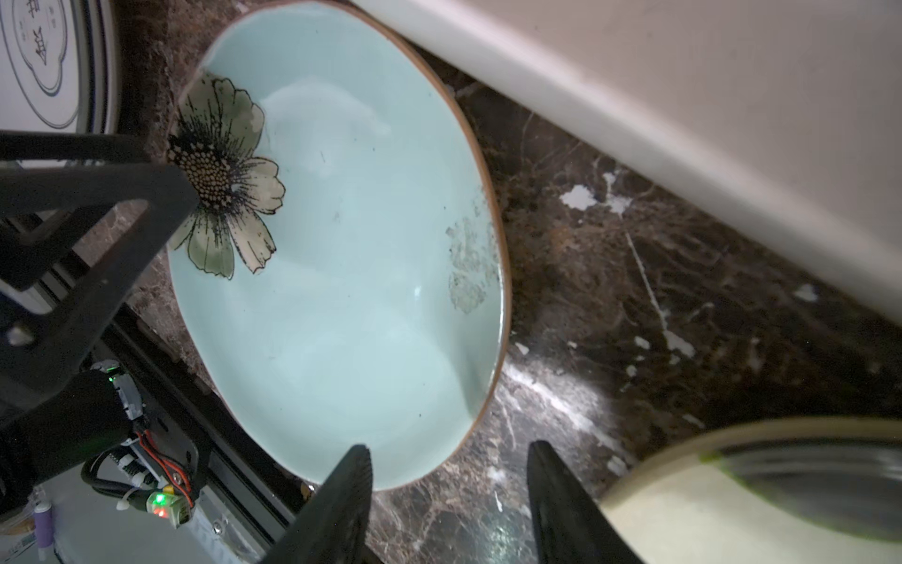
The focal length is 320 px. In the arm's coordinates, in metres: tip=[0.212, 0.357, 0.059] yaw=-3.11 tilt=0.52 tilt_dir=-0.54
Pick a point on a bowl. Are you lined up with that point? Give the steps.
Bowl: pixel (339, 269)
Spot straight below the gripper: (474, 415)
Gap right in the picture: about -0.073 m
Gap up in the picture: about 0.043 m
Picture right, in the arm's axes = (cos(yaw), sin(yaw)) = (cos(-3.11), sin(-3.11)) = (-1.000, -0.032)
Picture up, in the arm's axes = (-sin(yaw), cos(yaw)) = (0.032, -1.000)
Move = gap right * picture right + gap up * picture up = -0.073 * (-1.000, -0.032) + 0.043 * (0.032, -1.000) = (0.074, -0.041) m
New position = tip + move = (0.212, 0.357) + (0.074, -0.041) = (0.286, 0.316) m
Length of the move = sqrt(0.074^2 + (-0.041)^2) = 0.085 m
Lined up (within 0.02 m)? 0.085 >= 0.02, so no
